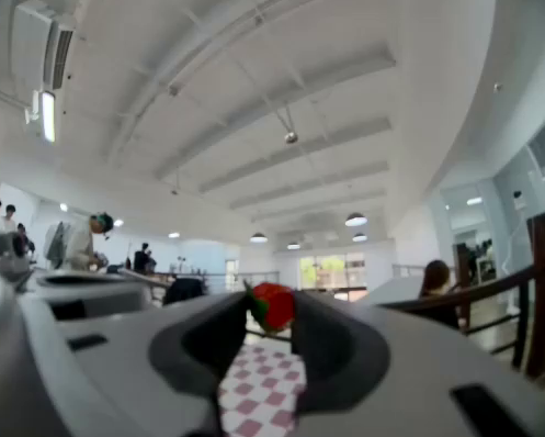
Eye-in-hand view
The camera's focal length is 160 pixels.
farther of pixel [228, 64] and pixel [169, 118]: Pixel [169, 118].
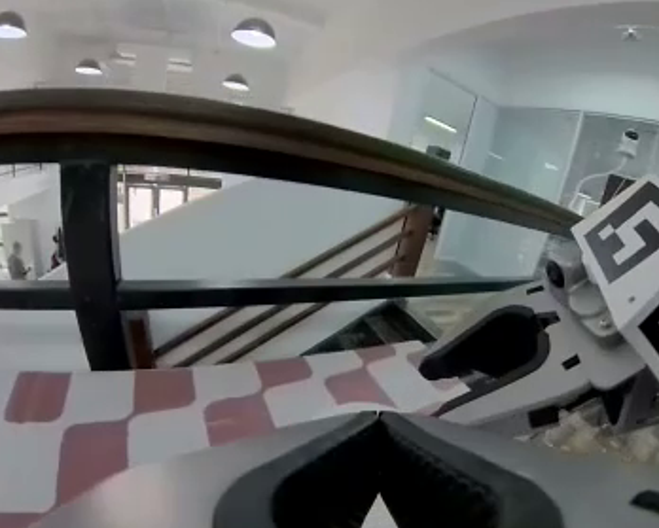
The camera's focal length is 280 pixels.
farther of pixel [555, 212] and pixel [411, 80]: Pixel [411, 80].
